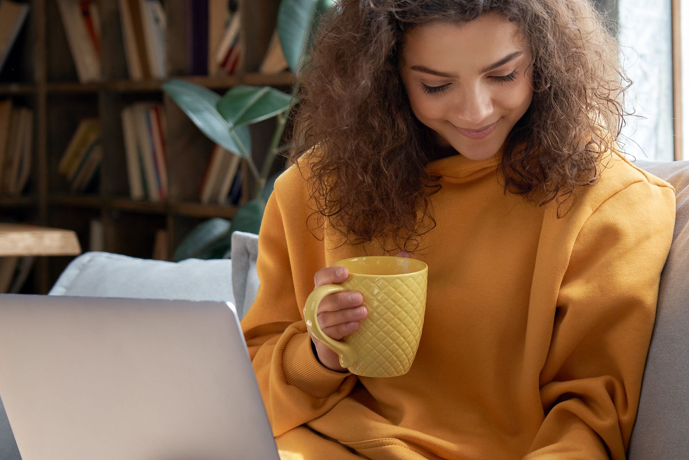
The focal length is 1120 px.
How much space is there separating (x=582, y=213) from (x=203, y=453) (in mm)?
643

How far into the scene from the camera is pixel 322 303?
4.32 feet

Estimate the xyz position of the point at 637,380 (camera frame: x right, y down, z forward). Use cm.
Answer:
(38, 19, 142)

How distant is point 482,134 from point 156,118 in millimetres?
2616

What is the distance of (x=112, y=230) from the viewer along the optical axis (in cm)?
425

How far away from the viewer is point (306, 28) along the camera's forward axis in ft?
9.59

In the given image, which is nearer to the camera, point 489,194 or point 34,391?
point 34,391

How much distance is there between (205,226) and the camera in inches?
129

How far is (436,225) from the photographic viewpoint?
159cm

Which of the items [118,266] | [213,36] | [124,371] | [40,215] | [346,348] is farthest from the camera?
[40,215]

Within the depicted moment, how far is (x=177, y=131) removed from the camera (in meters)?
3.85

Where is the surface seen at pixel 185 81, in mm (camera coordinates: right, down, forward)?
(-482, -451, 3479)

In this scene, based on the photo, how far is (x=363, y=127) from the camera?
1.63 metres

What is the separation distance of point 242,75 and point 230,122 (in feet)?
1.46

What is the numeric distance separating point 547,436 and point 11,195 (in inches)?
139

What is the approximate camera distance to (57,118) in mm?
4528

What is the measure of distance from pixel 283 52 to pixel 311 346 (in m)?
1.70

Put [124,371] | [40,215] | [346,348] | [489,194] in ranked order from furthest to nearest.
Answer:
[40,215] > [489,194] > [346,348] > [124,371]

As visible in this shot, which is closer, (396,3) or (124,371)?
(124,371)

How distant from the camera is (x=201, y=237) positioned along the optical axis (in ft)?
10.7

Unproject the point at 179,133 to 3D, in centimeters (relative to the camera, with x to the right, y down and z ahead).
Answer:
(-55, -33, 386)

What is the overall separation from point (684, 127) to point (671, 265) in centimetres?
130

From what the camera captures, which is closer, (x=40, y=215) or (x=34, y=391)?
(x=34, y=391)
